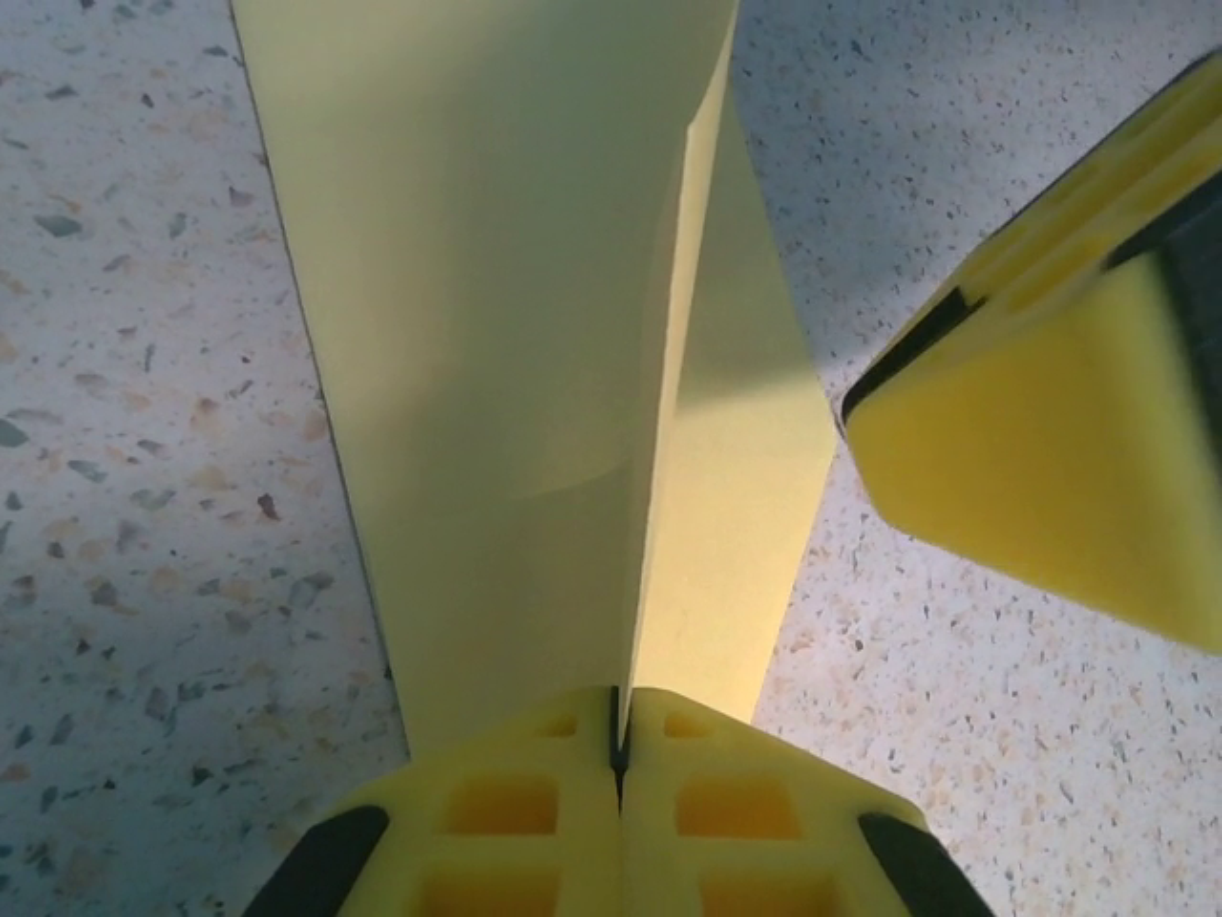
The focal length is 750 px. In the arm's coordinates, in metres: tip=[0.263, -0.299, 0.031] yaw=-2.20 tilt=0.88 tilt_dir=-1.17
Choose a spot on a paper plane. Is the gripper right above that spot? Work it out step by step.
Paper plane: pixel (497, 344)
Spot straight below the gripper: (547, 716)
Offset right in the image ≈ -0.010 m
Offset up in the image ≈ 0.057 m
Image right, in the arm's axes = (cos(yaw), sin(yaw)) = (cos(-2.20), sin(-2.20)) = (-0.589, -0.808)
Image up, in the arm's axes = (-sin(yaw), cos(yaw)) = (0.808, -0.589)
Move = offset right · image right + offset up · image up = -0.010 · (-0.589, -0.808) + 0.057 · (0.808, -0.589) = (0.052, -0.025) m
New position = tip + move = (0.263, -0.299) + (0.052, -0.025) = (0.315, -0.324) m
Distance to move = √(0.052² + (-0.025)²) = 0.058 m
Lined up (within 0.02 m)? 0.058 ≥ 0.02, so no
